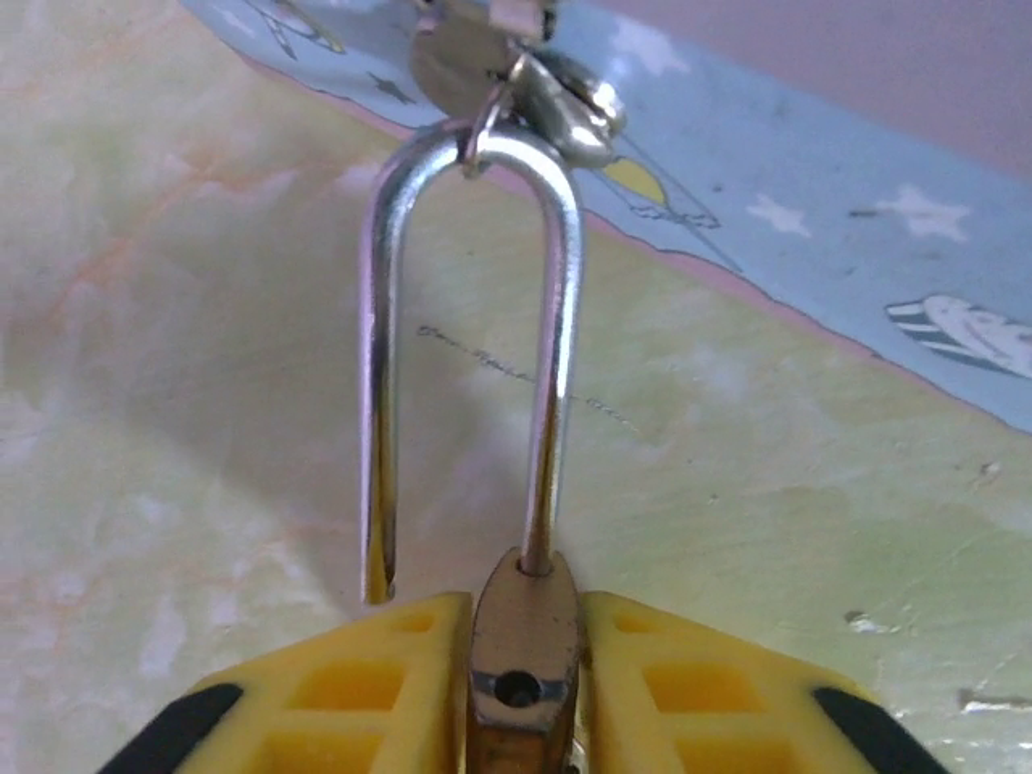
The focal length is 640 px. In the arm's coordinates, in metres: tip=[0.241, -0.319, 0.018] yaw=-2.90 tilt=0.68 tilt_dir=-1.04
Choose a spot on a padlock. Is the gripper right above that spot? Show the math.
Padlock: at (553, 323)
Spot straight below the gripper: (523, 584)
Offset right in the image ≈ 0.009 m
Offset up in the image ≈ 0.034 m
Image right, in the arm's axes = (cos(yaw), sin(yaw)) = (cos(-2.90), sin(-2.90)) = (-0.971, -0.239)
Image up, in the arm's axes = (-sin(yaw), cos(yaw)) = (0.239, -0.971)
Move = offset right × image right + offset up × image up = 0.009 × (-0.971, -0.239) + 0.034 × (0.239, -0.971) = (-0.001, -0.035) m
New position = tip + move = (0.241, -0.319) + (-0.001, -0.035) = (0.240, -0.354) m
Length of the move = √((-0.001)² + (-0.035)²) = 0.035 m
Lined up (within 0.02 m)? 0.035 ≥ 0.02, so no
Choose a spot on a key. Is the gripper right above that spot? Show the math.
Key: at (557, 99)
Spot straight below the gripper: (523, 584)
Offset right in the image ≈ 0.013 m
Offset up in the image ≈ 0.050 m
Image right, in the arm's axes = (cos(yaw), sin(yaw)) = (cos(-2.90), sin(-2.90)) = (-0.971, -0.239)
Image up, in the arm's axes = (-sin(yaw), cos(yaw)) = (0.239, -0.971)
Move = offset right × image right + offset up × image up = 0.013 × (-0.971, -0.239) + 0.050 × (0.239, -0.971) = (-0.001, -0.052) m
New position = tip + move = (0.241, -0.319) + (-0.001, -0.052) = (0.240, -0.371) m
Length of the move = √((-0.001)² + (-0.052)²) = 0.052 m
Lined up (within 0.02 m)? 0.052 ≥ 0.02, so no
